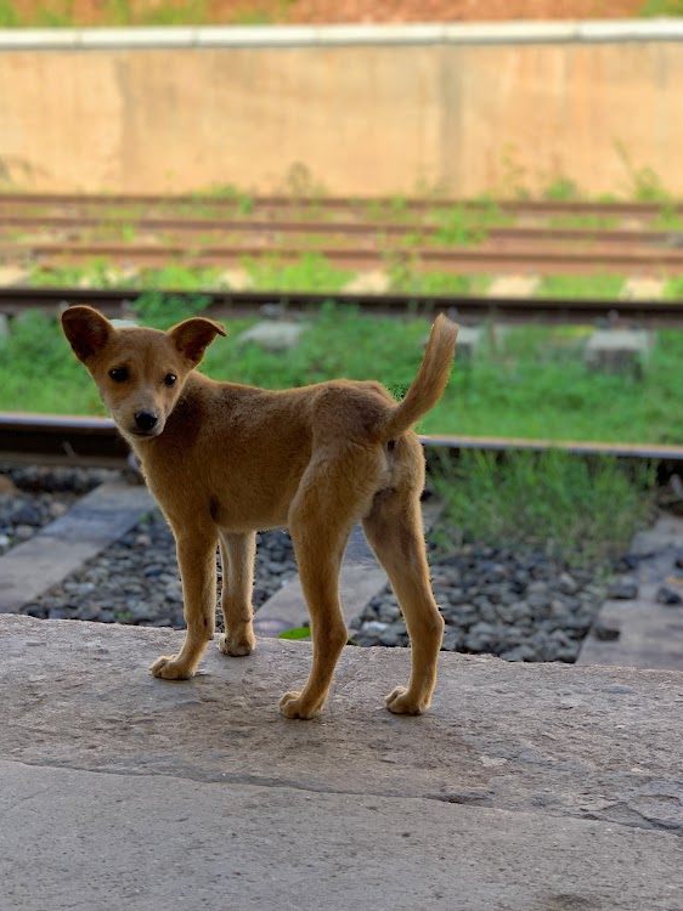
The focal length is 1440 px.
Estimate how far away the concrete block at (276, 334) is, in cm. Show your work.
Edge pixels: (239, 335), (301, 336)
Physical size ~ 37.1 cm
Size in pixels = sqrt((301 - 239)**2 + (336 - 335)**2) = 62 px
Depth = focal length * physical size / size in pixels = 1440 * 37.1 / 62 = 861.7 cm
